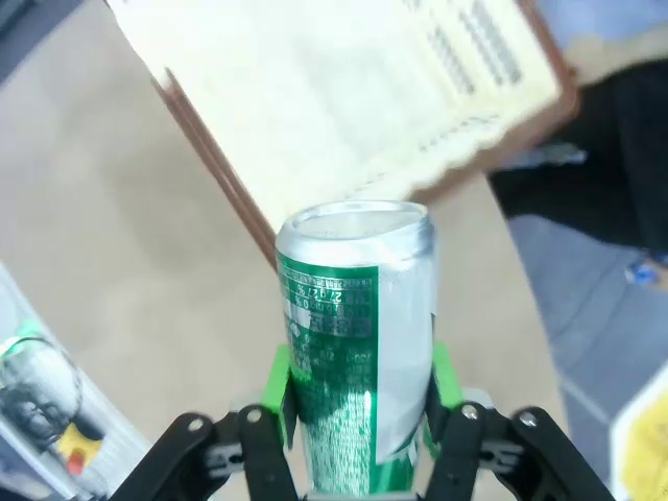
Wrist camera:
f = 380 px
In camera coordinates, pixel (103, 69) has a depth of 14 inches.
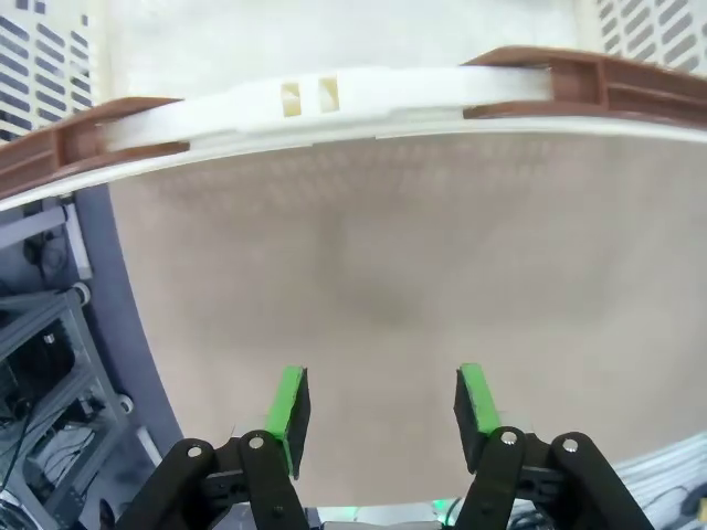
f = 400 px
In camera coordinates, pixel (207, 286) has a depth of 12 inches.
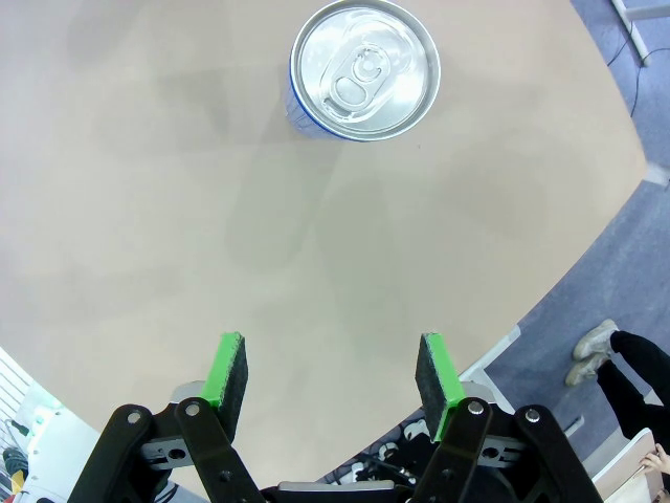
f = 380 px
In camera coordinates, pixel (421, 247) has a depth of 11 inches.
